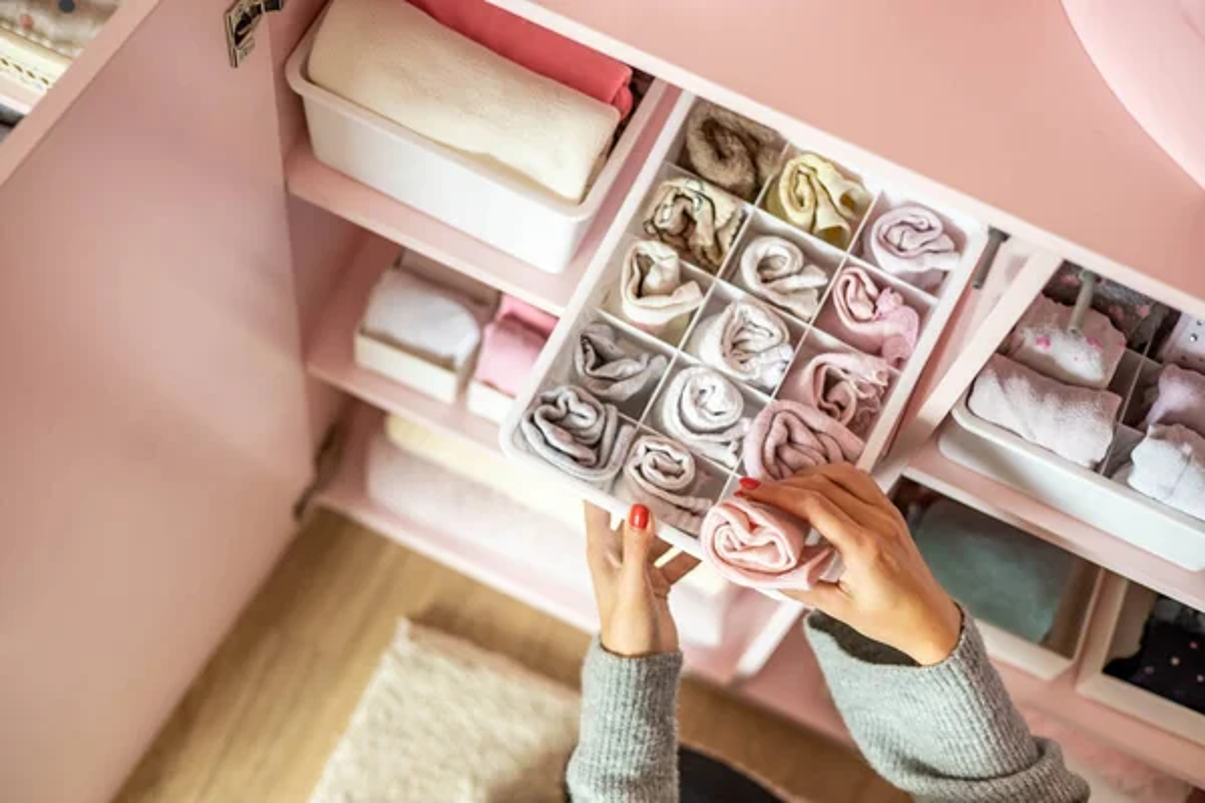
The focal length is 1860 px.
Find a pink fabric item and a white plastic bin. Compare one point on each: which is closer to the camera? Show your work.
Pink fabric item: pixel (766, 547), depth ≈ 114.3 cm
White plastic bin: pixel (456, 173), depth ≈ 125.8 cm
Depths: 114.3 < 125.8
Answer: pink fabric item
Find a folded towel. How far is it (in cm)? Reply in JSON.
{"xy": [993, 567], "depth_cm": 151.1}
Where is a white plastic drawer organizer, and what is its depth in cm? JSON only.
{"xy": [695, 336], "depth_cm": 126.9}
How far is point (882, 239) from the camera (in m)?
1.26
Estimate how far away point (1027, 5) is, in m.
1.10
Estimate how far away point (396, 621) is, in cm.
176.5
